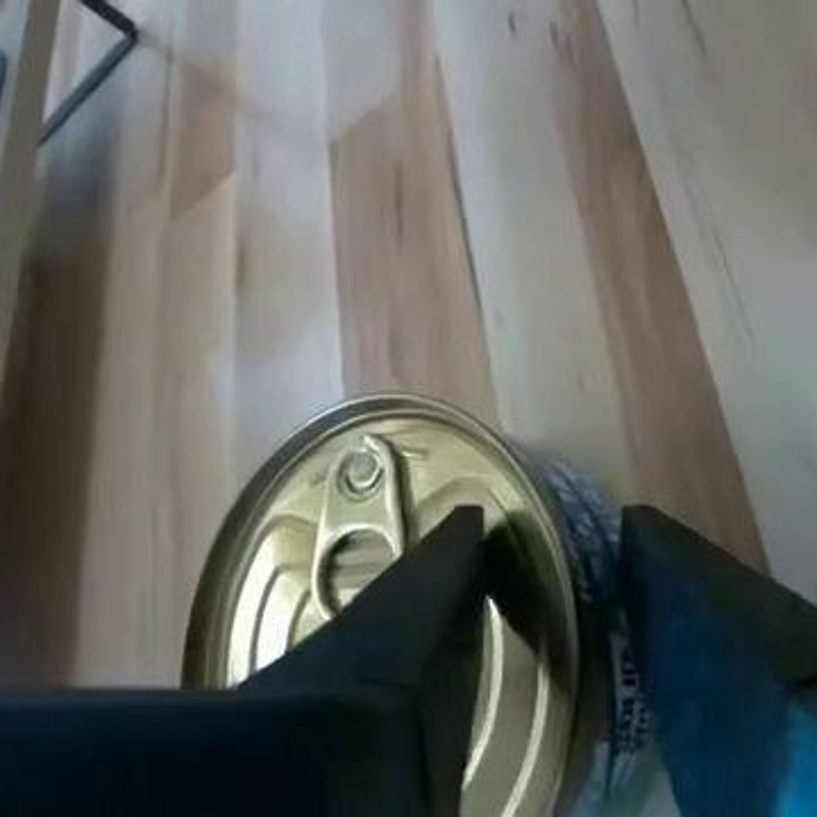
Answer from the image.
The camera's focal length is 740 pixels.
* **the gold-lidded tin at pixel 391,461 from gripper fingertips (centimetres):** 3.1
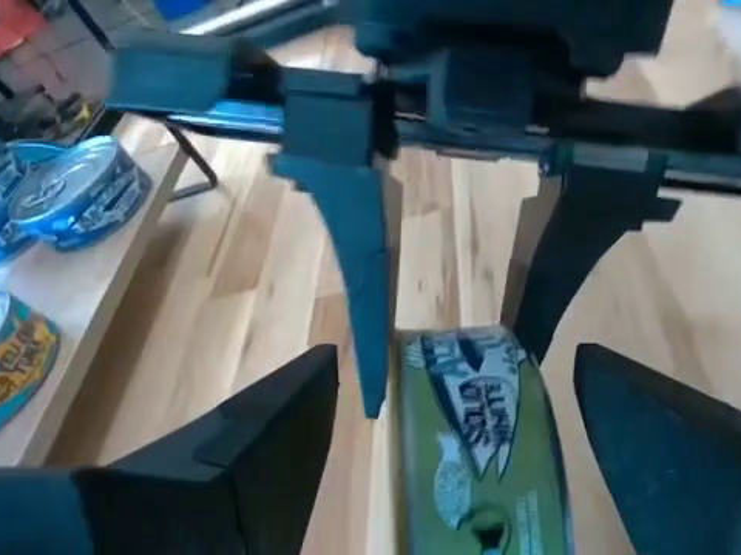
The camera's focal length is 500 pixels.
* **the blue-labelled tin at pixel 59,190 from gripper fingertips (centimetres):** 34.2
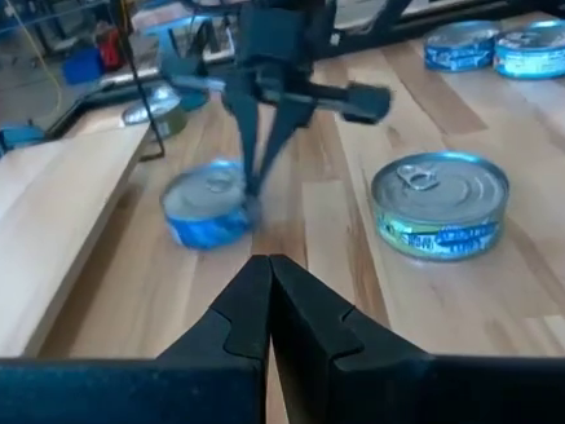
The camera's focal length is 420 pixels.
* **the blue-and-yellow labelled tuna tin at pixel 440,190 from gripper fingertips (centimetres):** 21.9
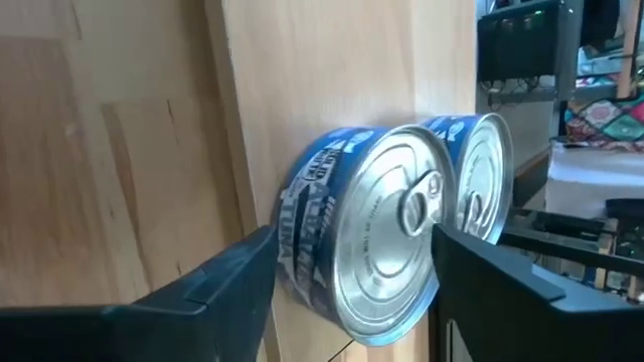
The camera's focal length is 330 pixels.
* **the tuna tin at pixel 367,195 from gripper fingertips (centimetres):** 1.4
